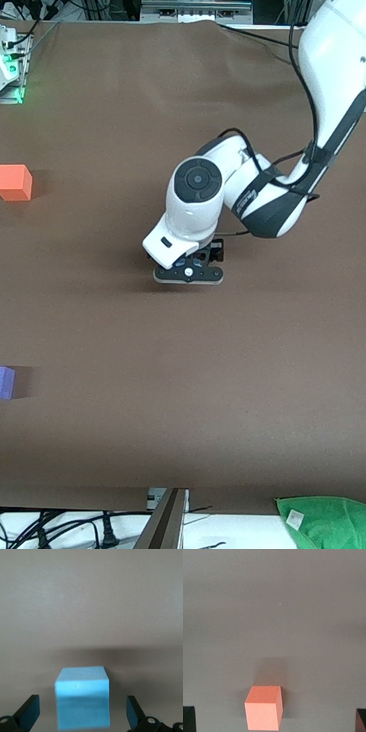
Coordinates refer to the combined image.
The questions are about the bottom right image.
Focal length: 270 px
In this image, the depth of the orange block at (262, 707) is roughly 51.2 centimetres.
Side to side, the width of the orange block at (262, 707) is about 7.7 centimetres.
